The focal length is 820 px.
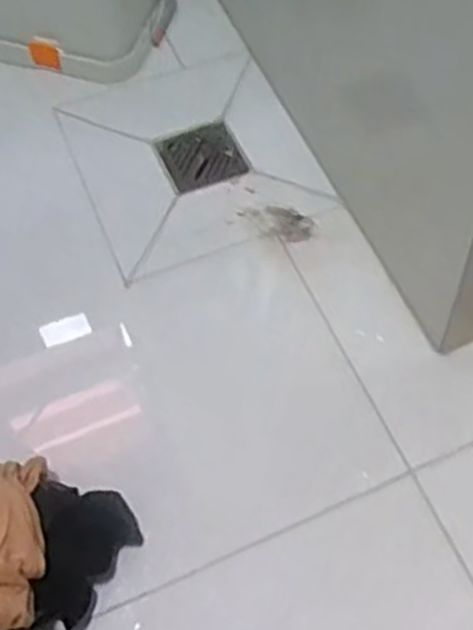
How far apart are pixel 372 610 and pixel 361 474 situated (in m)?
0.123

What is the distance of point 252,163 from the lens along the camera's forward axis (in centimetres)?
100.3

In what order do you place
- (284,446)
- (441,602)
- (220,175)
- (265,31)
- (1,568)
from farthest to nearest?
(265,31) → (220,175) → (284,446) → (441,602) → (1,568)

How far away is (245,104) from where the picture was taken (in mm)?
1061

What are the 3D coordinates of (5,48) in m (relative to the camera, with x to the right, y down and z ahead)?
(-0.304, -0.354, 1.099)

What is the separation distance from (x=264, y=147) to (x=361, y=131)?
12.2 cm

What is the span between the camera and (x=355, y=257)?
91.7cm

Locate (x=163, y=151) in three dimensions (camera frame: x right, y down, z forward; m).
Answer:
(-0.090, -0.204, 1.021)

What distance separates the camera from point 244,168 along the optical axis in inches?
39.39

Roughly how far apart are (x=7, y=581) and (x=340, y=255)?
485 mm

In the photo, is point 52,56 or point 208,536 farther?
point 52,56

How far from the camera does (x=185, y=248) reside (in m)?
0.940

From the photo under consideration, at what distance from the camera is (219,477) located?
79.5 cm

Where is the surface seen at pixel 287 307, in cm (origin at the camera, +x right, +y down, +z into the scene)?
(5.6, -0.9, 89.5)

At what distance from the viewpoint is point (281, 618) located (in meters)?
0.731

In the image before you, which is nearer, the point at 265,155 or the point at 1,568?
the point at 1,568

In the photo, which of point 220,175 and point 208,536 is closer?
point 208,536

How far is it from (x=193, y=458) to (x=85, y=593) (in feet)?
0.504

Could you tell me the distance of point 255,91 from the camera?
1.068m

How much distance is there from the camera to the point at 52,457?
0.776 metres

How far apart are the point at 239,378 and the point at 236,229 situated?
19.2cm

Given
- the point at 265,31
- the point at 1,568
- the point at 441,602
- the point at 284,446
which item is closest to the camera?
the point at 1,568

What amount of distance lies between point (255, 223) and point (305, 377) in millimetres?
206
